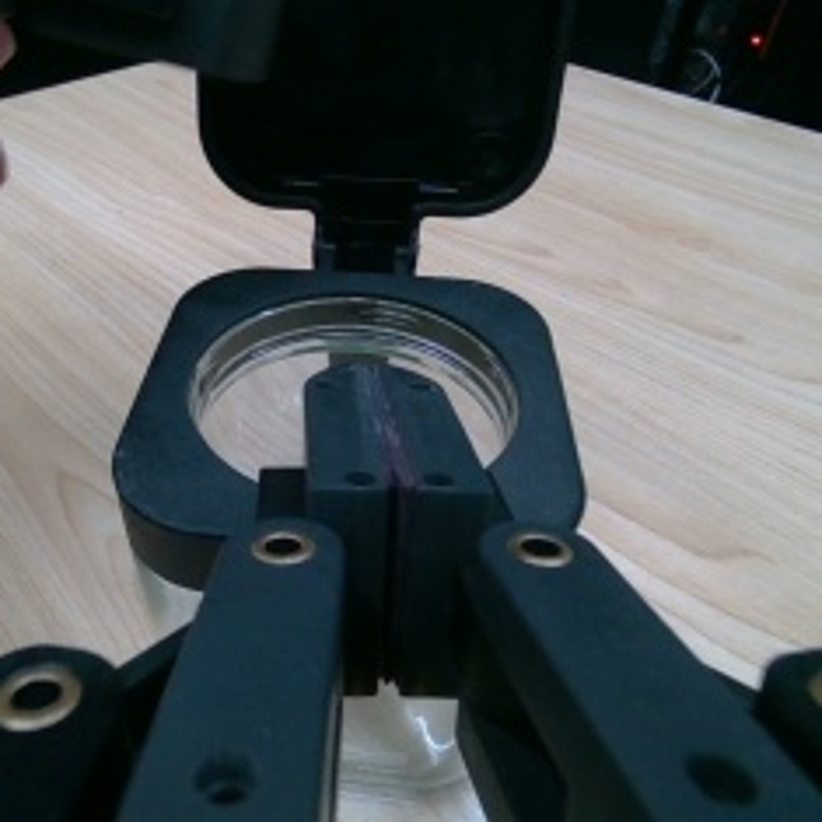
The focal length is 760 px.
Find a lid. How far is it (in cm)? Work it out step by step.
Position in the image: (393, 127)
Opposite edges: (201, 125), (554, 125)
Size in pixels = 554 - 201 = 353 px
True size: about 7.1 cm
Distance from the camera = focal length * true size / size in pixels = 760 * 7.1 / 353 = 15.3 cm
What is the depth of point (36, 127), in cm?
44.3
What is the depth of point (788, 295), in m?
0.305
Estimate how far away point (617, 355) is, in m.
0.274
